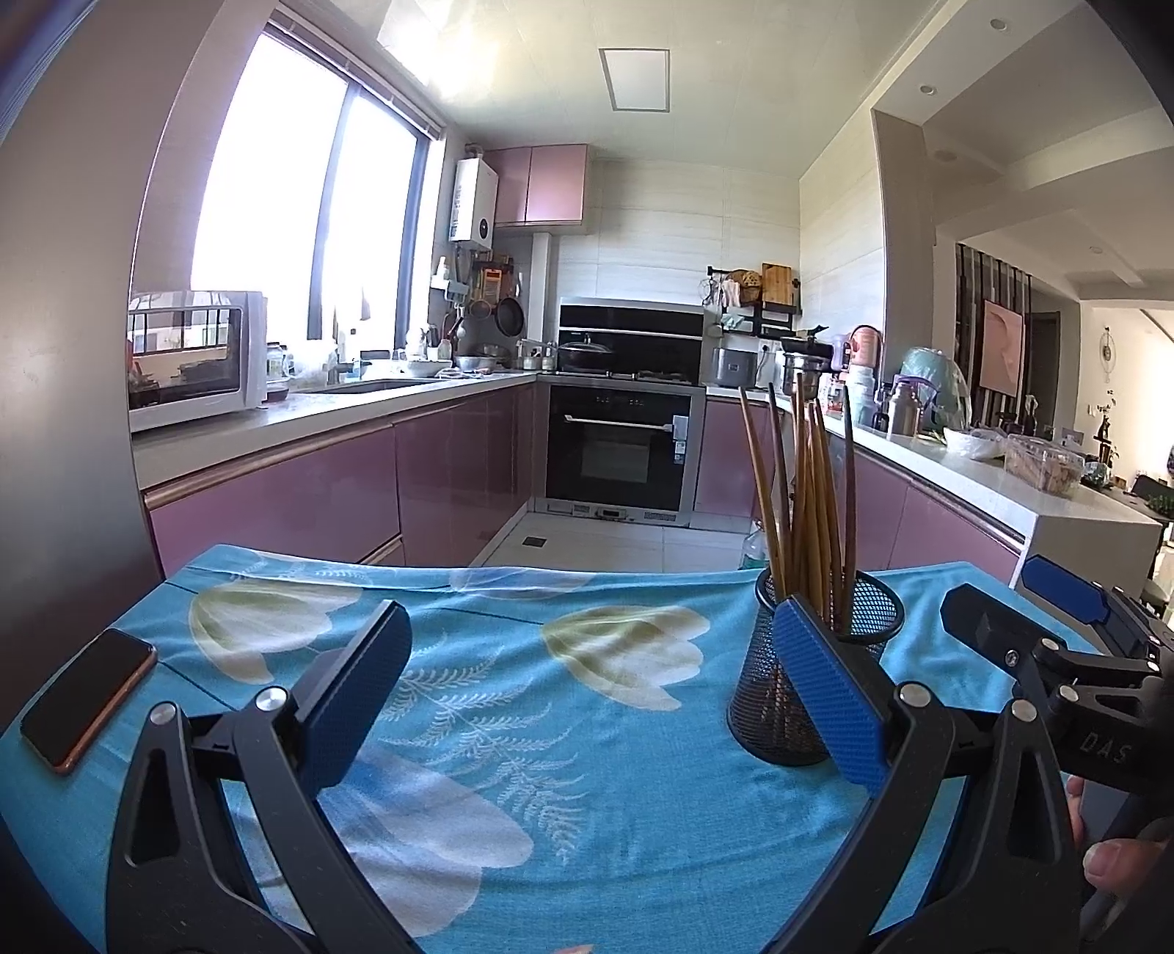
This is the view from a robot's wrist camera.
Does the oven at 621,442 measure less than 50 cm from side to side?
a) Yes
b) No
b
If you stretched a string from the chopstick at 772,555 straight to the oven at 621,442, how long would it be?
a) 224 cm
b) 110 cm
a
